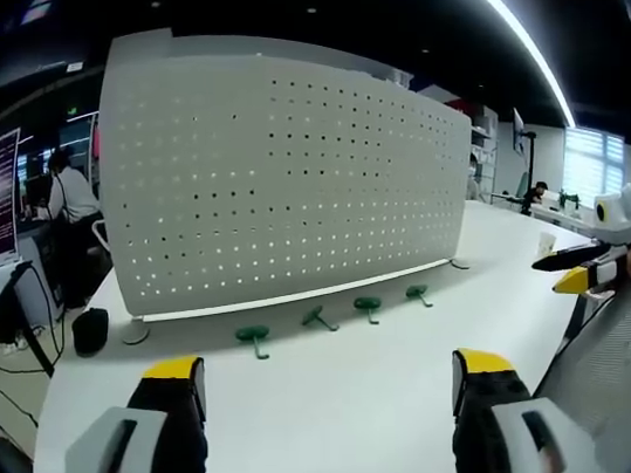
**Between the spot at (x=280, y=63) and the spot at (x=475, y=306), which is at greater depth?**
the spot at (x=475, y=306)

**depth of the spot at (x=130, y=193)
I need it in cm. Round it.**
25 cm

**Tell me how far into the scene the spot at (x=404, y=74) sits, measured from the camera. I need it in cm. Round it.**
258 cm

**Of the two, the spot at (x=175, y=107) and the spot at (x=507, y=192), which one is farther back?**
the spot at (x=507, y=192)

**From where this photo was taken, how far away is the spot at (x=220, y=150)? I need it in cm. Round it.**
29 cm

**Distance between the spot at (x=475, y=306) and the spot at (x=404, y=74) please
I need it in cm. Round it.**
327 cm

